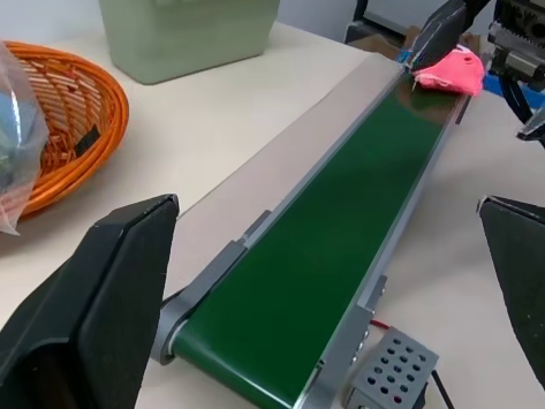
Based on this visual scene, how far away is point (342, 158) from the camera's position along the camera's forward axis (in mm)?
414

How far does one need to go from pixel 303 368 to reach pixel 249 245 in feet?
0.30

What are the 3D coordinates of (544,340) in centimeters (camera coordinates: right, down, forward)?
(4.7, 2.4, 7.8)

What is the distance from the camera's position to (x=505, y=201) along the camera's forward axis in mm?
94

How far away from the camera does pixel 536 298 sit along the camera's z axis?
0.263ft

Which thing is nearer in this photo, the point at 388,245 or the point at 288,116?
the point at 388,245

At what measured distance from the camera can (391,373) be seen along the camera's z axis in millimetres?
296

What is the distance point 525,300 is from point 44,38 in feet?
2.22

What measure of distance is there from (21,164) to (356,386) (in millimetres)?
287

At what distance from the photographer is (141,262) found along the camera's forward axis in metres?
0.08

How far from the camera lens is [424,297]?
0.38 metres

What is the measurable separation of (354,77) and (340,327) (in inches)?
20.64

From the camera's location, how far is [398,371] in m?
0.30

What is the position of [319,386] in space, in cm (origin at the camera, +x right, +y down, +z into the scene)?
(2.5, 9.7, 24.4)

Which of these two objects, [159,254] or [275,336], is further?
[275,336]

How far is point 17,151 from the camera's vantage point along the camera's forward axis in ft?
1.14

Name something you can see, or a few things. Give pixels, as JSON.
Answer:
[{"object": "conveyor belt", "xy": [312, 251]}]

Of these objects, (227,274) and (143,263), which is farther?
(227,274)
